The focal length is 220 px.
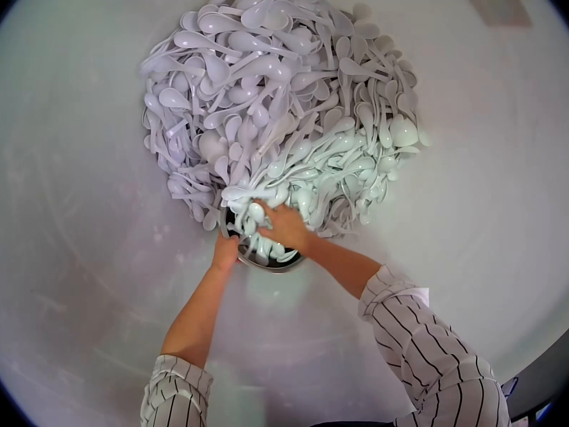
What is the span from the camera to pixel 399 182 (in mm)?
539

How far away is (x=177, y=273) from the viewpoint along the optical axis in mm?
448

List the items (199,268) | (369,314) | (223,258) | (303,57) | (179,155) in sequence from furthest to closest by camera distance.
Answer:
(199,268) > (179,155) > (223,258) > (303,57) > (369,314)

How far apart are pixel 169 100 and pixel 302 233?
1.216ft

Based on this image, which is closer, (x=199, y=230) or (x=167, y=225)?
(x=167, y=225)

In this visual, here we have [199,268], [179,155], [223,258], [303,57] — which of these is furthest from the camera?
[199,268]

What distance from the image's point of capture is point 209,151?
1.375 ft

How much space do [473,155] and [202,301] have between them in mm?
632

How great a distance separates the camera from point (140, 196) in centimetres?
40.0

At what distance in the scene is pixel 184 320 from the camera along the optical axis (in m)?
0.29

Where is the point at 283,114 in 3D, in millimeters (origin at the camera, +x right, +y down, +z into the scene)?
(-2, -194, 399)

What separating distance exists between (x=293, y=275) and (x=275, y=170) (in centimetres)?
30.1

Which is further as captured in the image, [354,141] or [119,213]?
[354,141]

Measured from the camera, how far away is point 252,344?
44.4cm

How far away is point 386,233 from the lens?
541 mm

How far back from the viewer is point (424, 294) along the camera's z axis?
10.05 inches

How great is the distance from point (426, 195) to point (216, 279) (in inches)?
19.79

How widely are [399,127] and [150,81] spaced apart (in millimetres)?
555

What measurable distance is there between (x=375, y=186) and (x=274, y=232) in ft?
1.03

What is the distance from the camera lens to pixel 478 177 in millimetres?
341

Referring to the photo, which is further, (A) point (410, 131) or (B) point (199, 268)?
(B) point (199, 268)

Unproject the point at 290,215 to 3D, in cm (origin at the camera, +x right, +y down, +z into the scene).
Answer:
(1.2, 0.5, 48.3)

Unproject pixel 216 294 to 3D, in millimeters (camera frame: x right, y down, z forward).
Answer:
(-126, 154, 378)
